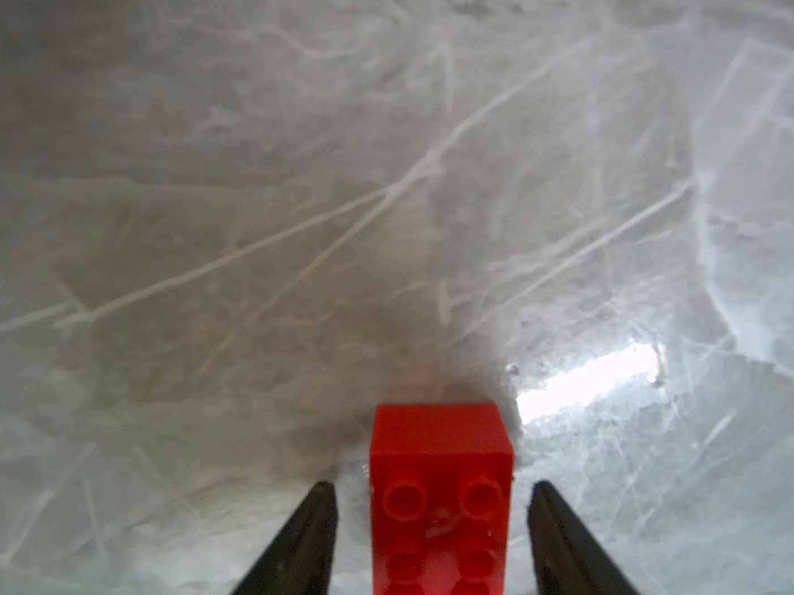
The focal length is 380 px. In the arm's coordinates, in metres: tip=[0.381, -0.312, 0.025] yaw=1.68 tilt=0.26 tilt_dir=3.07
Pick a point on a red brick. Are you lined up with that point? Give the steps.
Red brick: pixel (441, 519)
Going straight down, the gripper lands at: (431, 507)
Gap right in the image ≈ 0.003 m
Gap up in the image ≈ 0.006 m, ignoring height (the point only appears below the landing spot because of the viewpoint)
Image right, in the arm's axes = (cos(yaw), sin(yaw)) = (cos(1.68), sin(1.68)) = (-0.109, 0.994)
Image up, in the arm's axes = (-sin(yaw), cos(yaw)) = (-0.994, -0.109)
Move = gap right × image right + gap up × image up = 0.003 × (-0.109, 0.994) + 0.006 × (-0.994, -0.109) = (-0.006, 0.002) m
New position = tip + move = (0.381, -0.312) + (-0.006, 0.002) = (0.375, -0.310) m
Length of the move = √((-0.006)² + 0.002²) = 0.006 m
Lined up (within 0.02 m)? 0.006 < 0.02, so yes
